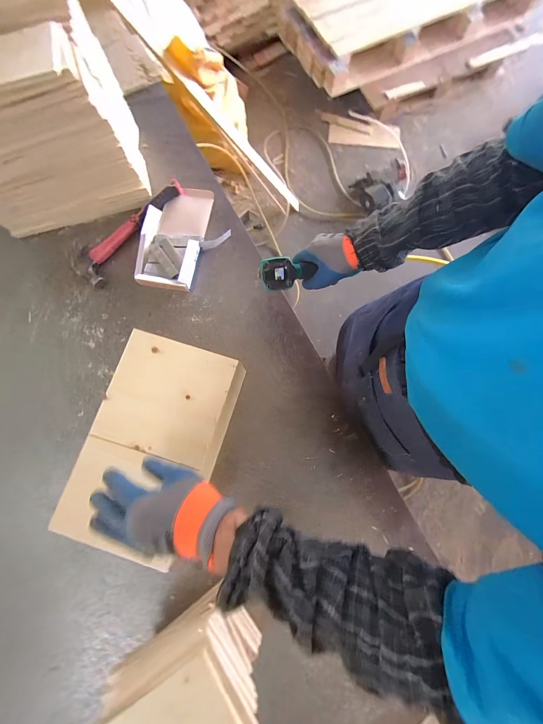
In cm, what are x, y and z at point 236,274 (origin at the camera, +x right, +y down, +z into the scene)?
(-8.6, -21.5, 66.0)

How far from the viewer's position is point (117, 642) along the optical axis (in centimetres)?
50.9

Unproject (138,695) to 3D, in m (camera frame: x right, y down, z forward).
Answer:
(-0.174, 0.433, 0.351)

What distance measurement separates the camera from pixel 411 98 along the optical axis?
5.417 ft

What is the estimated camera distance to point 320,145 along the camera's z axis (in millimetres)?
1622

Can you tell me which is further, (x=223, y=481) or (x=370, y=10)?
(x=370, y=10)

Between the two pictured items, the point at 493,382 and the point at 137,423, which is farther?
the point at 137,423

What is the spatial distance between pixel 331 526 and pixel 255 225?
1496 millimetres

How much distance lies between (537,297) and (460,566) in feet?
5.16

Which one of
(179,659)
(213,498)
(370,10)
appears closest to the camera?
(213,498)

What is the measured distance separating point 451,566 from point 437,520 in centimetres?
22.5

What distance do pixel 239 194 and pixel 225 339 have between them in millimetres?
1379

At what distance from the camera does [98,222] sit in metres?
0.68

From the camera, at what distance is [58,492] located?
21.61 inches

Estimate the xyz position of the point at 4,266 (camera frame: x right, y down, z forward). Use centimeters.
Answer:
(-64.0, -22.8, 64.8)

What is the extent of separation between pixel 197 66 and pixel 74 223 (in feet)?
2.84

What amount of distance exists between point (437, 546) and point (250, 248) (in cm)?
157.3

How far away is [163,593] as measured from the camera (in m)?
0.53

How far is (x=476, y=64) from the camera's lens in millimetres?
1733

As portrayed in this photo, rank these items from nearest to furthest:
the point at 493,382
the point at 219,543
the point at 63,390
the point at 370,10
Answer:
the point at 493,382 → the point at 219,543 → the point at 63,390 → the point at 370,10

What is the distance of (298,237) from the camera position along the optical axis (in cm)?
155.2

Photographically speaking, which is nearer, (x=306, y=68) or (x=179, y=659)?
(x=179, y=659)

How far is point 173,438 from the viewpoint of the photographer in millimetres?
457
